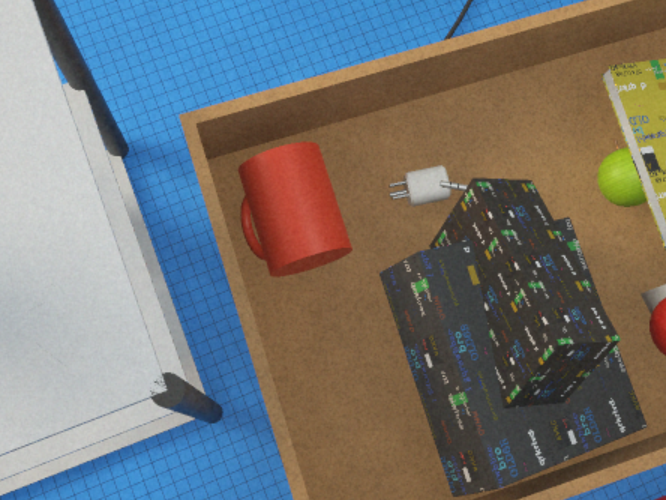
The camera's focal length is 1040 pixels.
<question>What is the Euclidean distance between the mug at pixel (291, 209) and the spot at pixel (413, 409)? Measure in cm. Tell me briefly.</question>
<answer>Estimated: 22.3 cm.</answer>
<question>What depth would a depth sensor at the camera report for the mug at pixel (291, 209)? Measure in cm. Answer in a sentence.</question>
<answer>The camera is 89.7 cm from the mug at pixel (291, 209).</answer>
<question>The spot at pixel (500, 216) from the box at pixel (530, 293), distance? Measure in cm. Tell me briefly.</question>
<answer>Close to 7.9 cm.</answer>
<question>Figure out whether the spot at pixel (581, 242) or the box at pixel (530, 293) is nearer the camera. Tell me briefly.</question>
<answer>Looks like the box at pixel (530, 293).</answer>
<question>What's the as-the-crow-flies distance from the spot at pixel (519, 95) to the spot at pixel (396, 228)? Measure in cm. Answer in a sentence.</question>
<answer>It comes to 18.6 cm.</answer>
